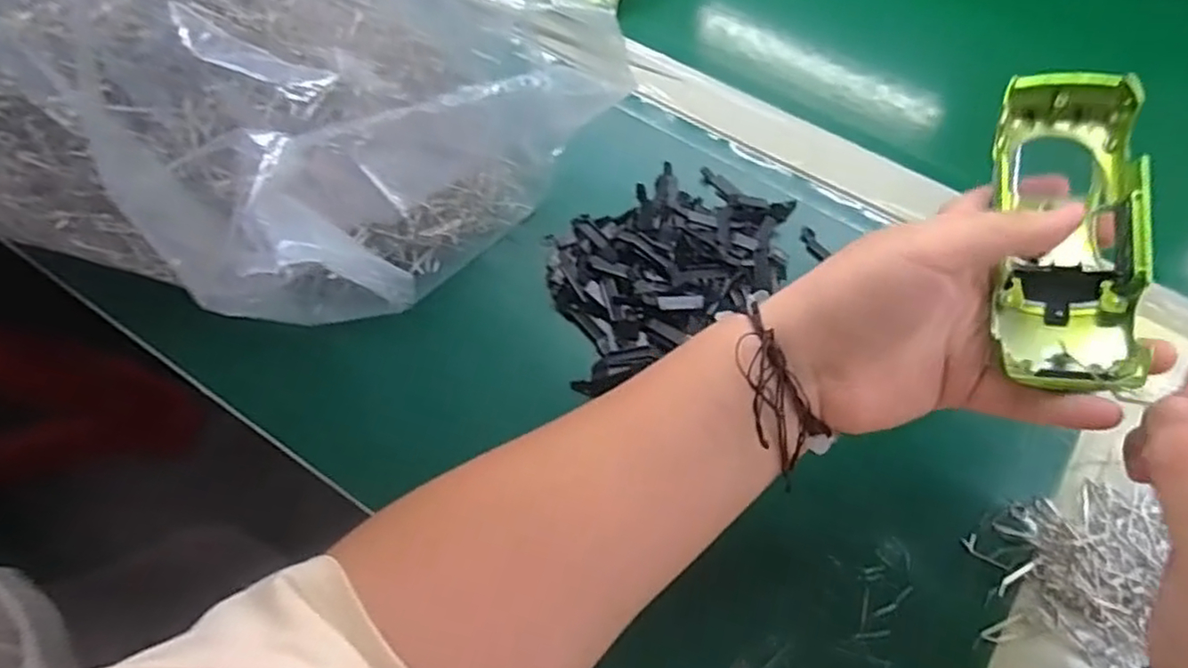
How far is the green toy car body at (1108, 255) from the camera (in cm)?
27.9
